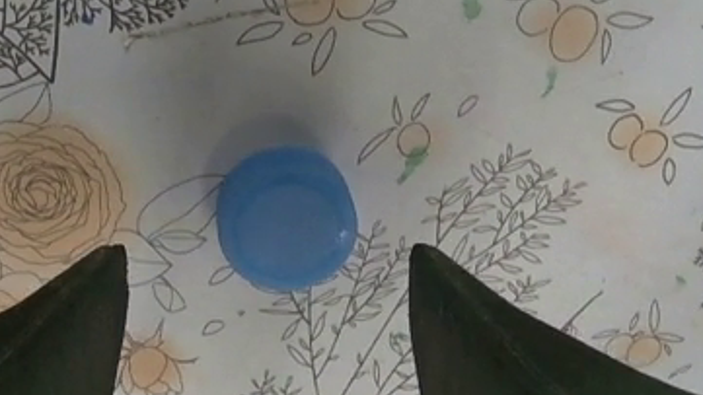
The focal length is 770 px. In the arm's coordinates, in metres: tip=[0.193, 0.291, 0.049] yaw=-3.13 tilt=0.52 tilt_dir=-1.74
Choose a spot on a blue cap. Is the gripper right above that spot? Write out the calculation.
Blue cap: at (287, 222)
Where the gripper would land: (257, 214)
Gap right in the image ~ 0.007 m
Gap up in the image ~ -0.002 m
Image right, in the arm's axes = (cos(yaw), sin(yaw)) = (cos(-3.13), sin(-3.13)) = (-1.000, -0.012)
Image up, in the arm's axes = (-sin(yaw), cos(yaw)) = (0.012, -1.000)
Move = gap right * image right + gap up * image up = 0.007 * (-1.000, -0.012) + (-0.002) * (0.012, -1.000) = (-0.007, 0.002) m
New position = tip + move = (0.193, 0.291) + (-0.007, 0.002) = (0.186, 0.293) m
Distance to move = sqrt((-0.007)**2 + 0.002**2) = 0.007 m
Lined up (within 0.02 m)? 0.007 < 0.02, so yes
